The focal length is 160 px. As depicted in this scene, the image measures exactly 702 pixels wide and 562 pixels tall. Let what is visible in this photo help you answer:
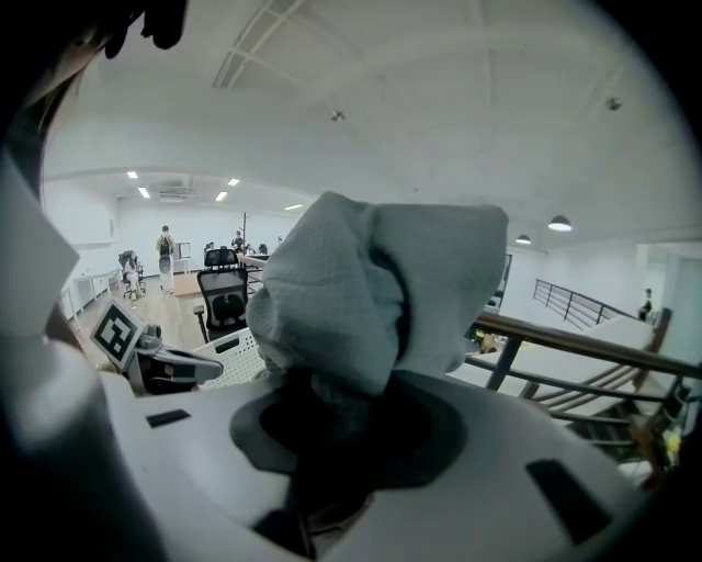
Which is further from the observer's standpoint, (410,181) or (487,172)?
(410,181)

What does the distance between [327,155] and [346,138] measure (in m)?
0.605

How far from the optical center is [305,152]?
2341mm

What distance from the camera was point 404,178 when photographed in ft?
12.699

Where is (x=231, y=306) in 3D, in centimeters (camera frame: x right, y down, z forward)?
(-125.6, 23.0, 150.0)

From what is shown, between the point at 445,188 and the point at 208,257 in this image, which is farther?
the point at 445,188

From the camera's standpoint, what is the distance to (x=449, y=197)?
419.4 centimetres

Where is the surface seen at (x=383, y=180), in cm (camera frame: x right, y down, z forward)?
(80.2, -272.3, 388.8)

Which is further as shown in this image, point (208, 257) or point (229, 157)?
point (229, 157)

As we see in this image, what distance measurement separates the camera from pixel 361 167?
10.687 feet

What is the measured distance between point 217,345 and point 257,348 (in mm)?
135

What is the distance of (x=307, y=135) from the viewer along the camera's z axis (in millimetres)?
2214

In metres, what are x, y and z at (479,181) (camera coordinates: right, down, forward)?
(3.187, -2.584, 3.158)

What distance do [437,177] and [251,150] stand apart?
4059 mm

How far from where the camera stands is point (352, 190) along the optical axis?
3.384 metres

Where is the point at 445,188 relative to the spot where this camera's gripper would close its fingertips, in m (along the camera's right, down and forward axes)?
(2.576, -2.713, 3.743)

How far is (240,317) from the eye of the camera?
1.570 metres

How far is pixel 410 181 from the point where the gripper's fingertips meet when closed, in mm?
5037

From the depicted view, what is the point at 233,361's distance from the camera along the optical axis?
0.397 m

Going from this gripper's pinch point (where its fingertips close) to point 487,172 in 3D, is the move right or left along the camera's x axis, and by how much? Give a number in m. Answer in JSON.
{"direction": "right", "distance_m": 3.147}

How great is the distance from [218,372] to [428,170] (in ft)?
15.594

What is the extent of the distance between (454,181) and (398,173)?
1478 mm

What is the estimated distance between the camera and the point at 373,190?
12.551 feet

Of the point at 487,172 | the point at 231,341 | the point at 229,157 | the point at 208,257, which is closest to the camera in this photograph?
the point at 231,341

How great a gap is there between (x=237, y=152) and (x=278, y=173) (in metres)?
0.699

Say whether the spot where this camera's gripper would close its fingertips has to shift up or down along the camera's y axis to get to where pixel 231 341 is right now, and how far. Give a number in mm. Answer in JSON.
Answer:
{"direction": "down", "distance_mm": 110}

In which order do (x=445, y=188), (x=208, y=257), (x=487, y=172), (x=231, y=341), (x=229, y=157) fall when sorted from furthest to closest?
(x=445, y=188) → (x=487, y=172) → (x=229, y=157) → (x=208, y=257) → (x=231, y=341)
